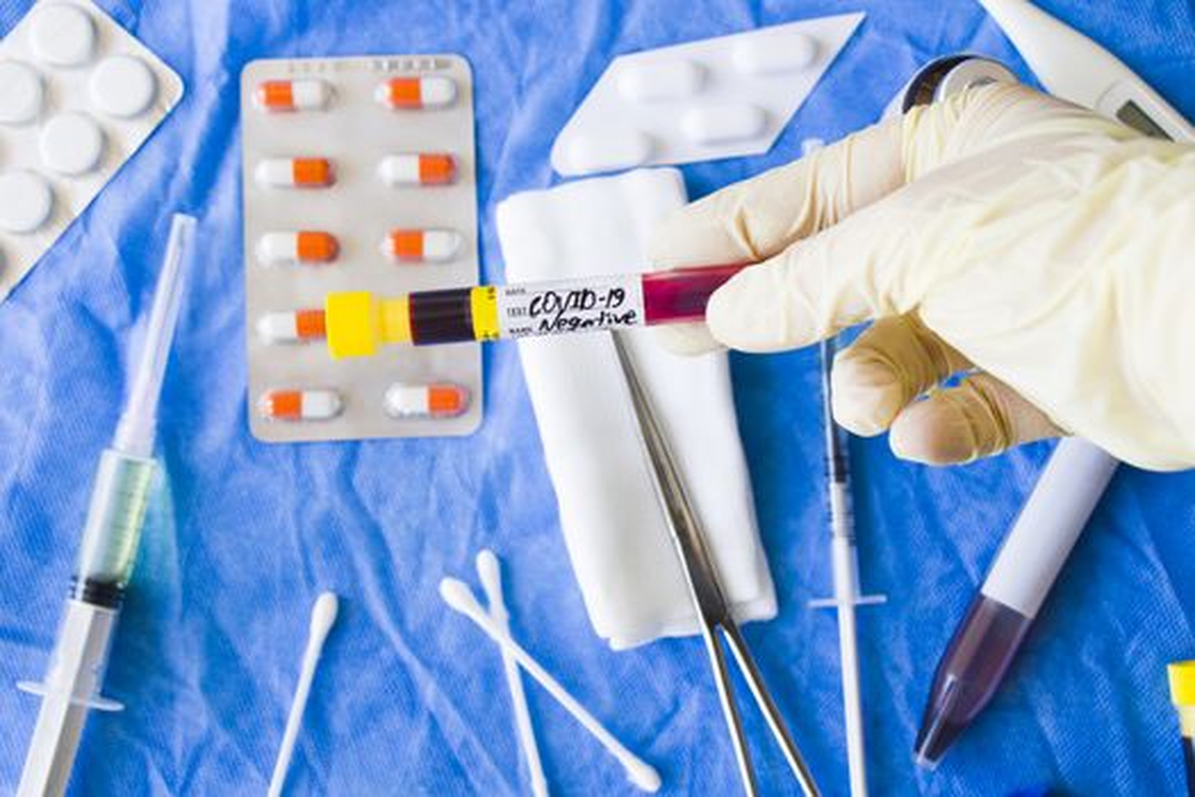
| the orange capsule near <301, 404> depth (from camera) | 39.9 centimetres |
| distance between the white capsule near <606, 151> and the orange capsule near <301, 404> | 9.2 centimetres |
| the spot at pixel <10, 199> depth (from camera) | 40.4 centimetres |
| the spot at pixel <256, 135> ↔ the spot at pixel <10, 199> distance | 5.9 centimetres |
